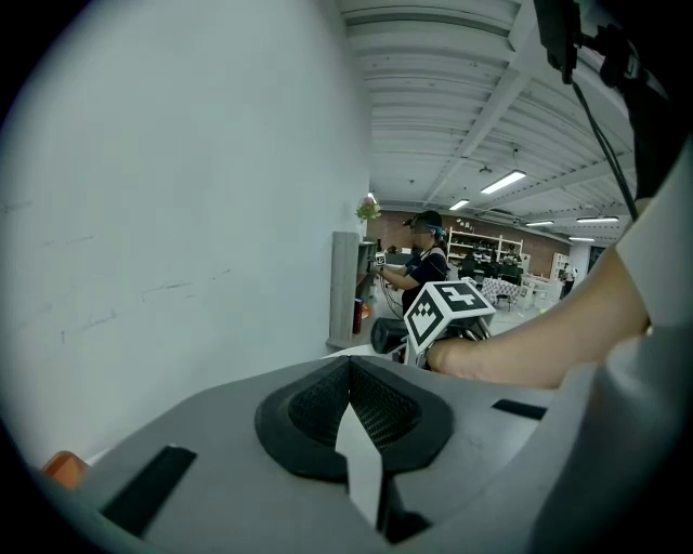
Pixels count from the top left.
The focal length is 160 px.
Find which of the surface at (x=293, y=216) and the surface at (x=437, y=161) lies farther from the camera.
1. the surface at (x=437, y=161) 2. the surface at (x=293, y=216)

1

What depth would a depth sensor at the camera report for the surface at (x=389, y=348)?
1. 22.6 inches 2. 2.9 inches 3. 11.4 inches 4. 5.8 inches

3

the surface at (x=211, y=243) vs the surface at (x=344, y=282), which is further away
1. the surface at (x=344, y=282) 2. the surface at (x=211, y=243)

1

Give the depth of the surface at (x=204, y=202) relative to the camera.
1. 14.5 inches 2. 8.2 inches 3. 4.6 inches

2

